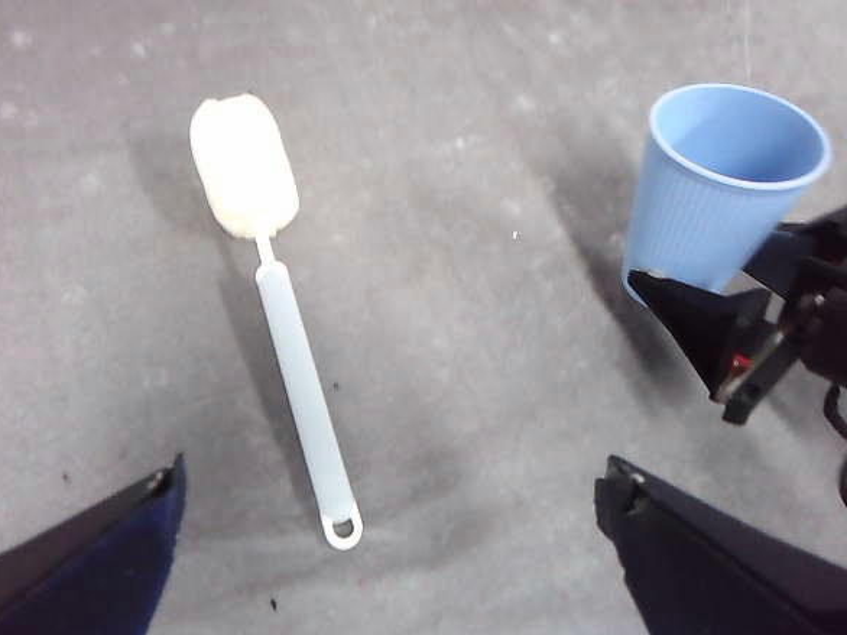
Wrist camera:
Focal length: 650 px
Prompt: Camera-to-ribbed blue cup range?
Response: About 373 mm.

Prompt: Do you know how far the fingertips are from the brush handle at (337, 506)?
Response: About 216 mm.

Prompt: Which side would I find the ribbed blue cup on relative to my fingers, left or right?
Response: Right.

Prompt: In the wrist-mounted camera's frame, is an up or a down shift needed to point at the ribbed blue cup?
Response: Up.

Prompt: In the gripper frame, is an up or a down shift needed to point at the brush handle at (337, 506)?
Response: Down.

